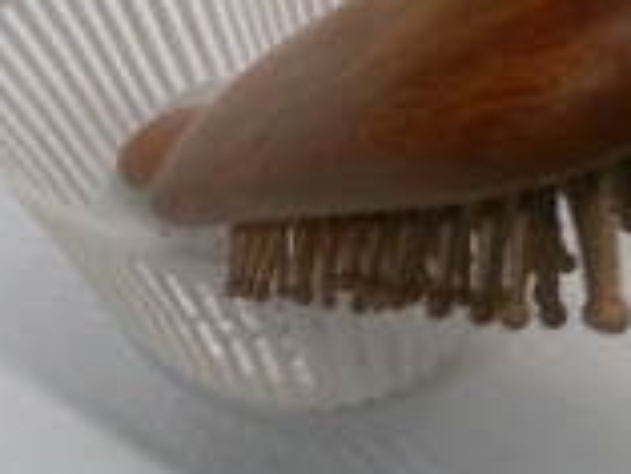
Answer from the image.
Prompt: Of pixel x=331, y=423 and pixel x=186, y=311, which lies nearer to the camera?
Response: pixel x=186, y=311

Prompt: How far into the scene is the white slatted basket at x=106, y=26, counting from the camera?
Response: about 9.7 inches

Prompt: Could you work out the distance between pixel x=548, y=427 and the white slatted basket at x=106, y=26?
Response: about 6.4 inches

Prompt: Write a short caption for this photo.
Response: A wooden hairbrush is seen close up with a pale, slatted container.

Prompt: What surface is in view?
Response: A plain, pale grey-white surface

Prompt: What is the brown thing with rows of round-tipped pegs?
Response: It looks like a wooden hairbrush.

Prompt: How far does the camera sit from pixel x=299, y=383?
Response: about 8.6 inches

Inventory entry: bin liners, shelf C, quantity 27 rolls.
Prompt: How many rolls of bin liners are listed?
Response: The entry lists 27 rolls of bin liners.

